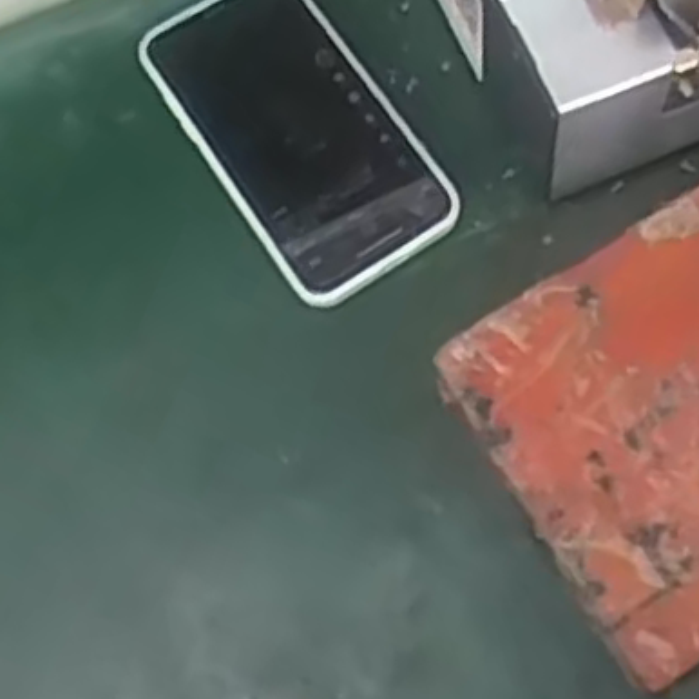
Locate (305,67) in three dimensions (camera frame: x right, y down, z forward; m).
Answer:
(-0.019, -0.117, 0.480)

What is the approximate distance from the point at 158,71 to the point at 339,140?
0.083 metres

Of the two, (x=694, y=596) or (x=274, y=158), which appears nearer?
(x=694, y=596)

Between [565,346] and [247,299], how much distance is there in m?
0.126

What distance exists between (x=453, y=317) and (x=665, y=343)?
88 millimetres

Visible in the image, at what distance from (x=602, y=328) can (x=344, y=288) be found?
105mm

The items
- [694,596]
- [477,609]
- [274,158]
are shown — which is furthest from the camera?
[274,158]

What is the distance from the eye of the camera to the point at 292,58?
1.576ft

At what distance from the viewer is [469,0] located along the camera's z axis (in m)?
0.434

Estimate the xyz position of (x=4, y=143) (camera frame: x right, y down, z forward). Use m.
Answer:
(-0.142, -0.086, 0.494)

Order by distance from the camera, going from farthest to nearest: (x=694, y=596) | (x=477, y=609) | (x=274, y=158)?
(x=274, y=158) > (x=477, y=609) > (x=694, y=596)

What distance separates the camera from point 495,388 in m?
0.398

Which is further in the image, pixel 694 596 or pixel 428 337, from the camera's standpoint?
pixel 428 337

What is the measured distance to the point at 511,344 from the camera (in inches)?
15.80

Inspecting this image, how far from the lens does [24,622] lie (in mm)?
429

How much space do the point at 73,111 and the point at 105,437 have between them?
141 millimetres

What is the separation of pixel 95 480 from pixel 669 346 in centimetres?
20.9

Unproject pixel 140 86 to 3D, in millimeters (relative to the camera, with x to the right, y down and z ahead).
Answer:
(-87, -110, 489)

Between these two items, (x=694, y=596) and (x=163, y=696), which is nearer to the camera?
(x=694, y=596)

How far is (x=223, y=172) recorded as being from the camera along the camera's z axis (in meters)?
0.471

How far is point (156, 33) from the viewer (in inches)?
19.49

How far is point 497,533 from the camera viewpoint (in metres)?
0.423

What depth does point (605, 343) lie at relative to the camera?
39.9 centimetres
